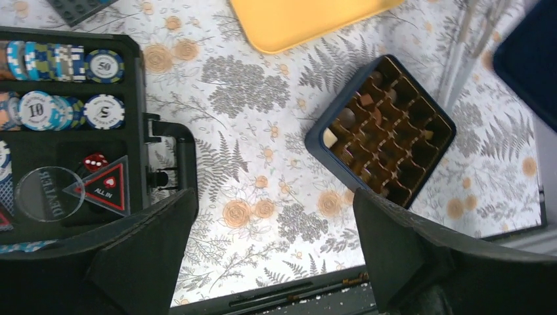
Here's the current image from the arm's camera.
In this wrist camera shot, should the poker case at pixel (49,147) be moved to the right or to the left to line up with the gripper?
right
Seen in this image, does the red die lie left or right of the gripper?
left
